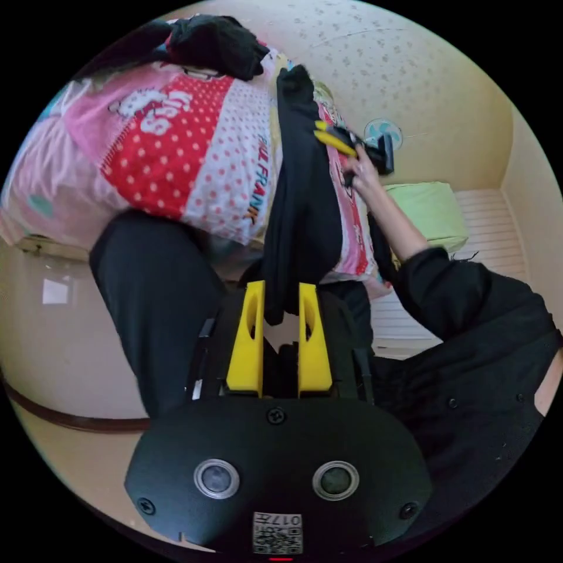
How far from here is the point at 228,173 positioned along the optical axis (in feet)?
0.53

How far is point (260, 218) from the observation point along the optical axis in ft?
0.71

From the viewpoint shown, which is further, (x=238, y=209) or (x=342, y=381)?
(x=238, y=209)

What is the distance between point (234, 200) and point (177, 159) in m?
0.08

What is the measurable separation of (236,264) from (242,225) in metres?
0.12

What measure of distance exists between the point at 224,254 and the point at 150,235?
0.439 ft

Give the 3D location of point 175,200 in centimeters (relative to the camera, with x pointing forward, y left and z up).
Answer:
(13.7, 11.6, 9.1)

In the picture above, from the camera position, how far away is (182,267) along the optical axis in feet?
0.51

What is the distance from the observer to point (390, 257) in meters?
0.65

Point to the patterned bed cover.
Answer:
(194, 123)

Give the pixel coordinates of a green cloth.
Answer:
[428, 214]

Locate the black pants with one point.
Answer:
[305,199]

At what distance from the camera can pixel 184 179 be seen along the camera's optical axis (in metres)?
0.13

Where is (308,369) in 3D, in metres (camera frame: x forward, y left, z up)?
(0.068, -0.010, -0.037)

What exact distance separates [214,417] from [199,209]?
19.2 cm

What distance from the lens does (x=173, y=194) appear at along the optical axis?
13.1cm

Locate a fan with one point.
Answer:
(375, 130)

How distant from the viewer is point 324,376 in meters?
0.07

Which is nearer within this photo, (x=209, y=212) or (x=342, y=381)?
(x=342, y=381)

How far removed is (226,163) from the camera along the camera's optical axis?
0.16 m

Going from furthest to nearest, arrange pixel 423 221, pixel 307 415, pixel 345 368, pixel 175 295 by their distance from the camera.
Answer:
pixel 423 221 > pixel 175 295 > pixel 345 368 > pixel 307 415
